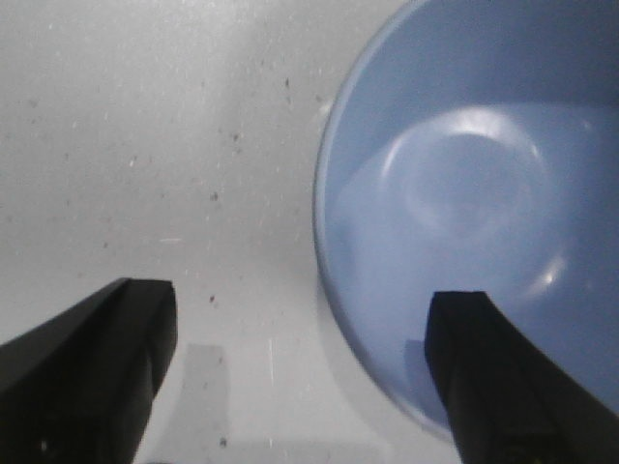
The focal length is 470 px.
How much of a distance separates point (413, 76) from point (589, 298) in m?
0.11

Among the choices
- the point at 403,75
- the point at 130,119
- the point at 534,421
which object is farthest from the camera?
the point at 130,119

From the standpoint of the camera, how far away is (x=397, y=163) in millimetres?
181

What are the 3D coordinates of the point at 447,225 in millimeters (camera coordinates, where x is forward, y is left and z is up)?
(188, -54, -6)

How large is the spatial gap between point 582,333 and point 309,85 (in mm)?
138

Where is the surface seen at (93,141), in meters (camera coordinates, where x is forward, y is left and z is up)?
(0.174, 0.079, 0.025)

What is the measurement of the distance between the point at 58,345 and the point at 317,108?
0.424 ft

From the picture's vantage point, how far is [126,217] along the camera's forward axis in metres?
0.17

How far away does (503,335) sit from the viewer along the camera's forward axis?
0.09 meters

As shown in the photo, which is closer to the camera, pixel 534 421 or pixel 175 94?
pixel 534 421

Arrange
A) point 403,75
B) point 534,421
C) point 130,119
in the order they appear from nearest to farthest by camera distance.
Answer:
point 534,421, point 403,75, point 130,119

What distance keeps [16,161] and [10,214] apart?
1.9 centimetres

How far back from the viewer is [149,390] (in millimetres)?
90

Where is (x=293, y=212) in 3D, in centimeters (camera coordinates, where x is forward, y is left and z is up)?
(18.2, 0.6, -0.1)

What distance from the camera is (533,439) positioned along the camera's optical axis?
0.07 m

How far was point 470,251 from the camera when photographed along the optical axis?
0.19 m

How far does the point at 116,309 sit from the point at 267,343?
9.4cm

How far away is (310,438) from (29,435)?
0.448 feet

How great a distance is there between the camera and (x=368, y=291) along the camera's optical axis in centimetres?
16.4

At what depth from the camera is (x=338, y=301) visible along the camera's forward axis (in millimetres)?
131

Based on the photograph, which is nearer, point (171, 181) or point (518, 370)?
point (518, 370)

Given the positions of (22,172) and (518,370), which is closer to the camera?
(518,370)

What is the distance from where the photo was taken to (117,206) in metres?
0.17
